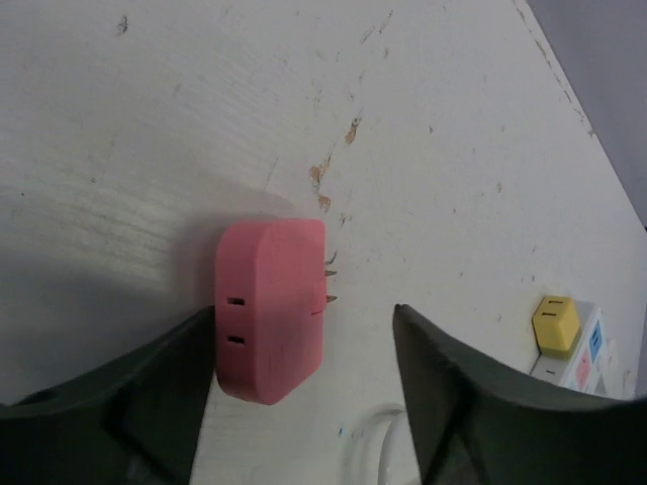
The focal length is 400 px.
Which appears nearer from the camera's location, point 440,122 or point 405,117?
point 405,117

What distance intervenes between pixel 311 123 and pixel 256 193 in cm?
4.4

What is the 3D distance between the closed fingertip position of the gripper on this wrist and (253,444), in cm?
6.8

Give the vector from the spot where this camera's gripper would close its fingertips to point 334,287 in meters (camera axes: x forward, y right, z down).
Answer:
(0.047, 0.010, -0.004)

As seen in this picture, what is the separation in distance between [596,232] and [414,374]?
489mm

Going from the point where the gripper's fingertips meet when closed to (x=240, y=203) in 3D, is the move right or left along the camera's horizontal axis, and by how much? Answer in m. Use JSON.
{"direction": "left", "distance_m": 0.028}

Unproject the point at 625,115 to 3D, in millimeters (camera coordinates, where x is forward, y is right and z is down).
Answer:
(474, 359, -158)

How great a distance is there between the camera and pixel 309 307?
6.22 inches

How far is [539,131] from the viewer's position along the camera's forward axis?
1.155ft

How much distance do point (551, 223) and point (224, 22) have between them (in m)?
0.353

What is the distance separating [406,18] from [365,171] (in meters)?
0.095

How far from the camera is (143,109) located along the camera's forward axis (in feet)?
0.434

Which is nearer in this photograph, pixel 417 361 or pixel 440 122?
pixel 417 361

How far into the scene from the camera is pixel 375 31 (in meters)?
0.205

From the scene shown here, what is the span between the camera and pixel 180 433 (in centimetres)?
10.3

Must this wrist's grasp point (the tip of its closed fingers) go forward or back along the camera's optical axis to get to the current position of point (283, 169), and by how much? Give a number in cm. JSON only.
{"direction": "forward", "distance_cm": 2.3}

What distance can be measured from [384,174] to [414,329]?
0.119 meters

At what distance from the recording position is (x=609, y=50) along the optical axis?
1.289 feet

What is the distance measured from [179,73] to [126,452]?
0.397 feet

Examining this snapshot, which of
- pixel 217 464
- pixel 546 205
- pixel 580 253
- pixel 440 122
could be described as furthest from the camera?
pixel 580 253

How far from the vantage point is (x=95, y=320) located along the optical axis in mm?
126

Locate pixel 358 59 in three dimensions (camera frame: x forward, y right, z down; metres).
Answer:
(0.198, 0.014, -0.094)

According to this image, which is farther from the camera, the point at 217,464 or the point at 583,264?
the point at 583,264

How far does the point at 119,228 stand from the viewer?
0.129 m

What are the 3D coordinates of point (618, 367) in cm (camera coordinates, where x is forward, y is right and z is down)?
(59.7, 44.2, 18.6)

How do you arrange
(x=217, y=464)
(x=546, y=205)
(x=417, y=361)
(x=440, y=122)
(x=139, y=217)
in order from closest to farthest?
(x=417, y=361)
(x=139, y=217)
(x=217, y=464)
(x=440, y=122)
(x=546, y=205)

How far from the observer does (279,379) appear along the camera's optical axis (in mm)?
141
